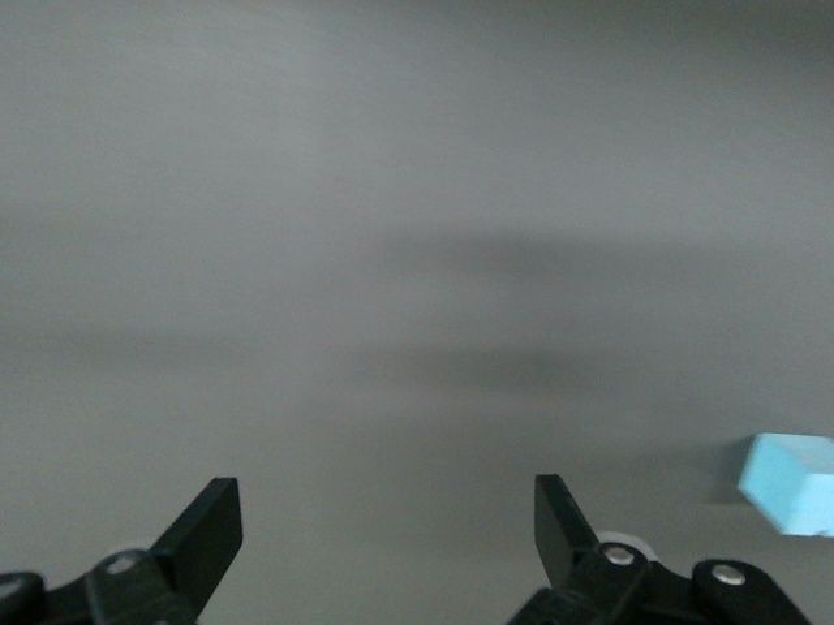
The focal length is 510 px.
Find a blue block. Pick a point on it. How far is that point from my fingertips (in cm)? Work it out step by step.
Where the fingertips would meet: pixel (389, 508), depth ≈ 16.4 cm
Blue block: pixel (790, 485), depth ≈ 40.4 cm
Forward = object depth - fingertip depth = 40.4 - 16.4 = 24.0 cm
Right of the fingertips ≈ 30.8 cm
Down from the fingertips ≈ 7.3 cm
Total distance = sqrt(forward^2 + right^2 + down^2) = sqrt(24.0^2 + 30.8^2 + 7.3^2) = 39.7 cm
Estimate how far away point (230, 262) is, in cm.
37.9
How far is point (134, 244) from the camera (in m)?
0.372
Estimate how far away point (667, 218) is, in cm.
37.7
